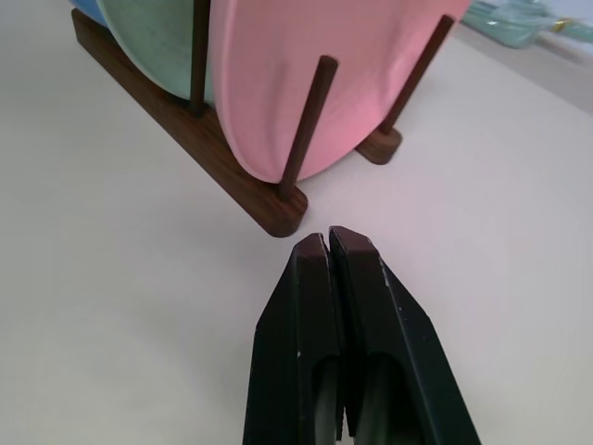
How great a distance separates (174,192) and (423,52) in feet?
0.555

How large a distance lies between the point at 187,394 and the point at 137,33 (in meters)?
0.177

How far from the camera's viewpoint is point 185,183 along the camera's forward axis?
212 millimetres

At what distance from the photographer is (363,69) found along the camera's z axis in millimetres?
228

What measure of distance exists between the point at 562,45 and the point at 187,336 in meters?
0.584

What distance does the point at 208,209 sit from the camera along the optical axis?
20.5 centimetres

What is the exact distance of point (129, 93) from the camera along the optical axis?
9.58 inches

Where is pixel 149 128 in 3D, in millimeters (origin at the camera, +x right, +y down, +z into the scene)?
(-90, -59, 230)

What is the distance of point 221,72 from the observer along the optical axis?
0.121 metres

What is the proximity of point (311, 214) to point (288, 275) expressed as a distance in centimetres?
14.3

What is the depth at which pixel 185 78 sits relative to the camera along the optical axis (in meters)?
0.208

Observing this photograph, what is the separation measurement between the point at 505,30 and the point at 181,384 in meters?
0.526

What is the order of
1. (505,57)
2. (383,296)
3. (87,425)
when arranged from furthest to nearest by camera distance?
(505,57), (87,425), (383,296)

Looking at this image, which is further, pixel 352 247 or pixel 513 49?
pixel 513 49

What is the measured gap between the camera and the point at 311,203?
0.223 meters

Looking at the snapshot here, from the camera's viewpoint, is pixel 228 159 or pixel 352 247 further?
pixel 228 159

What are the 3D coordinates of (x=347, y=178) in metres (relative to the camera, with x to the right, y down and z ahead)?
(0.037, -0.029, 0.243)

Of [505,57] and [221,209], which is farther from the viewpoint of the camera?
[505,57]

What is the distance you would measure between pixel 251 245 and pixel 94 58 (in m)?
0.179

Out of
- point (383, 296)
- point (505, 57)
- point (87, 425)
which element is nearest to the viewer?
point (383, 296)

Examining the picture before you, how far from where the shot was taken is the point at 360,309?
64 mm

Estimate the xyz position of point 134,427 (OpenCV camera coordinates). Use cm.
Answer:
(-5.8, 7.5, 13.4)

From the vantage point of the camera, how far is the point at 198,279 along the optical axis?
0.579 feet
